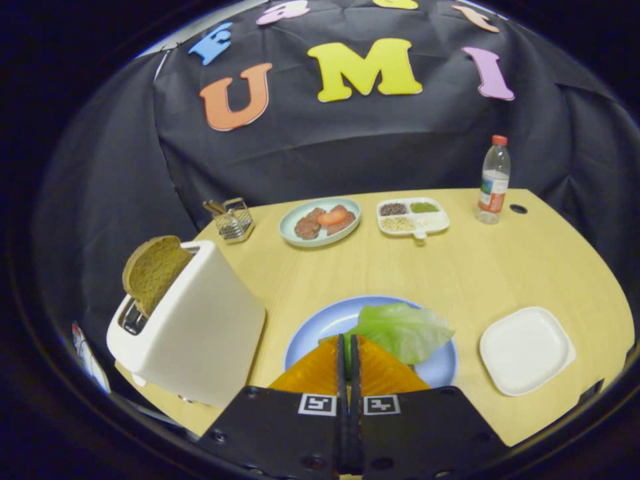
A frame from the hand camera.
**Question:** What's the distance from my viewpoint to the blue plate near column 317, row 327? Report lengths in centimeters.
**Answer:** About 27.3 cm.

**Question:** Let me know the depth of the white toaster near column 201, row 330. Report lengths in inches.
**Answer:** About 6.9 in.

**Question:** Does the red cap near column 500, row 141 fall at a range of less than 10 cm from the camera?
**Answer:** No.

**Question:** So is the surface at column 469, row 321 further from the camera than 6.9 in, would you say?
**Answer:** Yes.

